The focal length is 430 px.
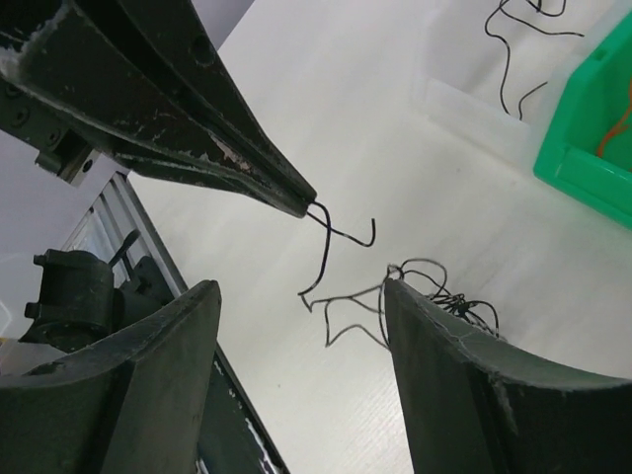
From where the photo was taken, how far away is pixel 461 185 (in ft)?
1.11

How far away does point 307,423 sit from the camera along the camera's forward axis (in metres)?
0.34

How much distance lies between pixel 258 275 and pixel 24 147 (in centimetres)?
42.0

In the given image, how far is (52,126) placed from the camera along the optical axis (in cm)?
13.4

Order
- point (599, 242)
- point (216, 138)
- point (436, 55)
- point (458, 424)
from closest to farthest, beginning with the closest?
1. point (458, 424)
2. point (216, 138)
3. point (599, 242)
4. point (436, 55)

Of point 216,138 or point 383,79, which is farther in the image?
point 383,79

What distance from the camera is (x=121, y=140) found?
0.511 ft

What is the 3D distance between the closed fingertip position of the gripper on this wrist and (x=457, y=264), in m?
0.20

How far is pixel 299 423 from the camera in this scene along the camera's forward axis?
13.67 inches

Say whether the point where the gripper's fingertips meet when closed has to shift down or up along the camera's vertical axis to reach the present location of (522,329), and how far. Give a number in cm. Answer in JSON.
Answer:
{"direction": "down", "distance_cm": 4.3}

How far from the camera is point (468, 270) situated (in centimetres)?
31.2

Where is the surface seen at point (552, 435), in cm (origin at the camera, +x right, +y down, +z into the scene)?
(2.9, 2.5, 5.3)

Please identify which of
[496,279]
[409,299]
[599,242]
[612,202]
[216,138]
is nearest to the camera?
[409,299]

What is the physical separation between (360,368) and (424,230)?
4.71 inches

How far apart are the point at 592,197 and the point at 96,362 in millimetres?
273

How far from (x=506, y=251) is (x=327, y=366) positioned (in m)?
0.16

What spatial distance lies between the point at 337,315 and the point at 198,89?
0.26 m

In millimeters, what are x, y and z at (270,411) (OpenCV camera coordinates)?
(-40, 151, 367)

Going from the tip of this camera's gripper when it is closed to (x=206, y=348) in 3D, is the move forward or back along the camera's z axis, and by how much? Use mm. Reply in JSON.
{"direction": "back", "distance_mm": 23}

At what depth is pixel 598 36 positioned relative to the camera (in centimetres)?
23.8

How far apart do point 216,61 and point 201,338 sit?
87mm

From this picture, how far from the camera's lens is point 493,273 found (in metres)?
0.30

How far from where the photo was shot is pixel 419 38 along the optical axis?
1.351 feet

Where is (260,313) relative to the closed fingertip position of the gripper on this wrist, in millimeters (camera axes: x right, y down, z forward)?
(-48, 56, 260)

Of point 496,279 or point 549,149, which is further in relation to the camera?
point 496,279

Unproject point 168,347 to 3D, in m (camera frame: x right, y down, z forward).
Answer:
(-0.032, 0.024, 0.093)
